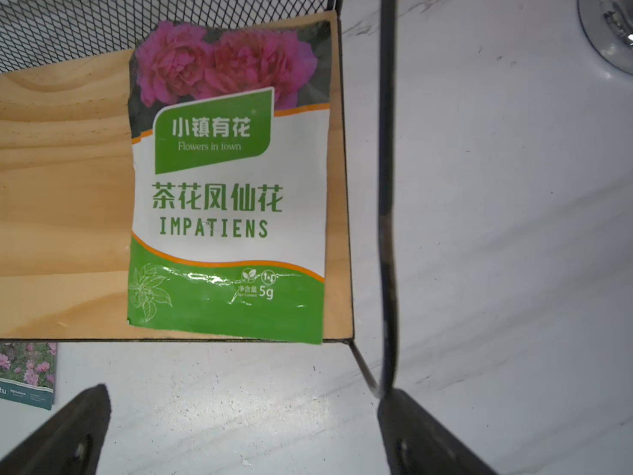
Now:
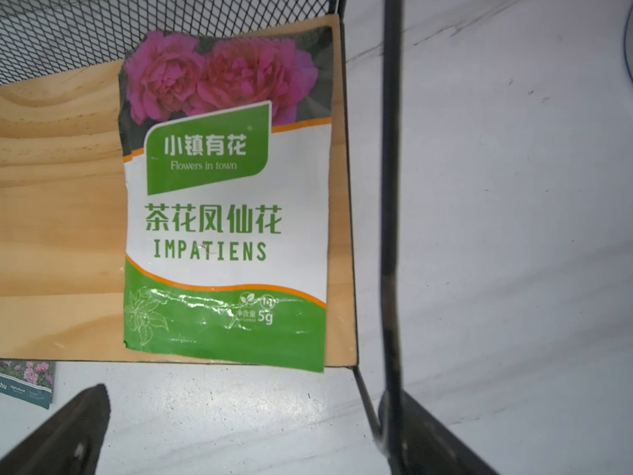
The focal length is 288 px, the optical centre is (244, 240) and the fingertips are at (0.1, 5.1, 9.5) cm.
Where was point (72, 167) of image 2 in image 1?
[81, 148]
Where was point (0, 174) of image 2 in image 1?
[8, 156]
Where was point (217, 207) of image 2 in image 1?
[221, 186]
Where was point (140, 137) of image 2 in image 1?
[149, 119]
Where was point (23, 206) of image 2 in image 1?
[30, 187]
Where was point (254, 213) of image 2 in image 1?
[256, 192]
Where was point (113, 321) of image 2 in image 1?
[117, 298]
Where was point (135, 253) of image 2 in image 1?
[141, 230]
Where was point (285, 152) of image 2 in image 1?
[286, 135]
